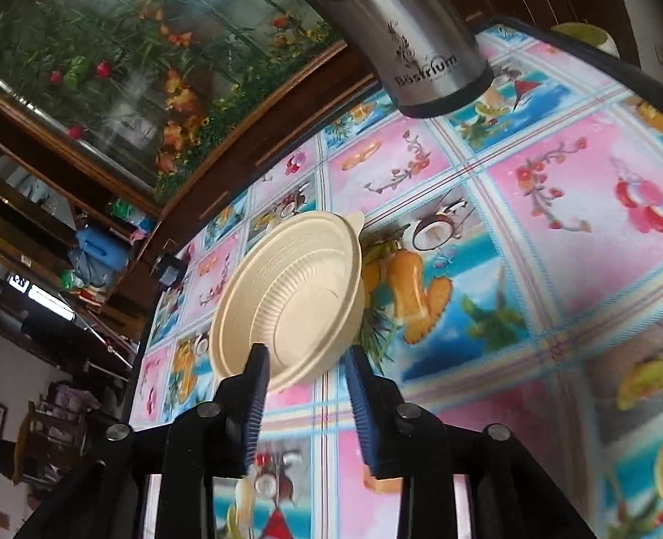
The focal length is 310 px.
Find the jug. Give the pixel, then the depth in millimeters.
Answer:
[423, 46], 213 millimeters

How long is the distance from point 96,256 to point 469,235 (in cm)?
184.8

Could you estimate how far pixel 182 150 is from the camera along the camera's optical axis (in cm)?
113.1

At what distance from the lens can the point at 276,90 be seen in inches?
38.46

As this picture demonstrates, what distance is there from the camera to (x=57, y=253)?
4.994ft

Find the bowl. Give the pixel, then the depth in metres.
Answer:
[289,298], 0.273 metres

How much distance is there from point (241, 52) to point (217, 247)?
2.896ft

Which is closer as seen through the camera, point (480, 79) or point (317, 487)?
point (317, 487)

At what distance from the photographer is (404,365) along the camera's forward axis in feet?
0.563

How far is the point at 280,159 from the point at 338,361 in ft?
1.230

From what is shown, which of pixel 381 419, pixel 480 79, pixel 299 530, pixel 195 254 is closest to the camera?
pixel 381 419

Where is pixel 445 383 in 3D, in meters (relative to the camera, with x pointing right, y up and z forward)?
(0.063, -0.061, 0.150)

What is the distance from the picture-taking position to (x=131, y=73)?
830mm

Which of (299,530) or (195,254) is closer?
(299,530)

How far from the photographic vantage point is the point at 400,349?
0.180m

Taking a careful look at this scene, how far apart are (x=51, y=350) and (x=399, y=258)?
13.143 feet

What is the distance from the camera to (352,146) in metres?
0.349

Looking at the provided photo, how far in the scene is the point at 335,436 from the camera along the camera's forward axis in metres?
0.173

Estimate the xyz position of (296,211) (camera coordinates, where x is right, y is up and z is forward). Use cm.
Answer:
(-4.0, 6.8, 35.2)
